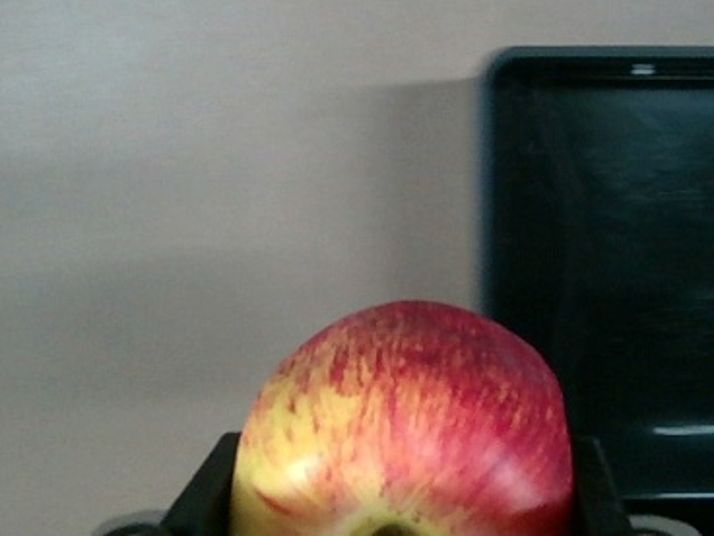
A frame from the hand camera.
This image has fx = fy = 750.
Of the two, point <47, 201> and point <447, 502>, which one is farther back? point <47, 201>
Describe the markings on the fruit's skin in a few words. Red streaks over yellow
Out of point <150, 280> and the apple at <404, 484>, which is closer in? the apple at <404, 484>
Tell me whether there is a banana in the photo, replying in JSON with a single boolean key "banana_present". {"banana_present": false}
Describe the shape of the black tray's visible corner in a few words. Rounded
